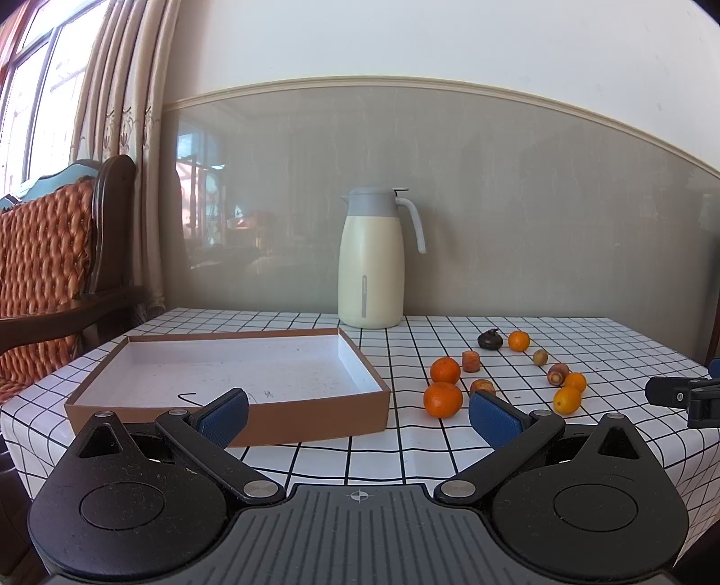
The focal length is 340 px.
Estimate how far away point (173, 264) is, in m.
0.800
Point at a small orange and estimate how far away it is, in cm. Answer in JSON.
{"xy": [441, 398], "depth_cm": 33.9}
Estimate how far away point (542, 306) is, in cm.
77.6
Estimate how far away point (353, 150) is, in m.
0.718
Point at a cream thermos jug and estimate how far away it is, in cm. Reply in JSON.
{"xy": [371, 275], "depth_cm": 63.3}
